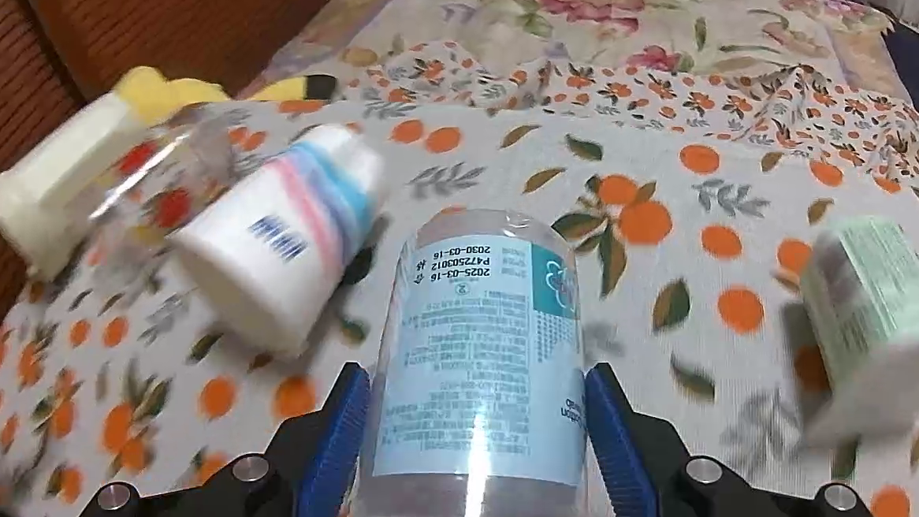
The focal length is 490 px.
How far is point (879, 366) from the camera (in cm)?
10.3
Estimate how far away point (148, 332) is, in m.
0.217
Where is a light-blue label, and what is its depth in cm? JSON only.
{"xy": [480, 355], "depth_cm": 10.1}
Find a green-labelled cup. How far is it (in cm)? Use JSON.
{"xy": [882, 307], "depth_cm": 10.8}
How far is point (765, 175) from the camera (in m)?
0.210
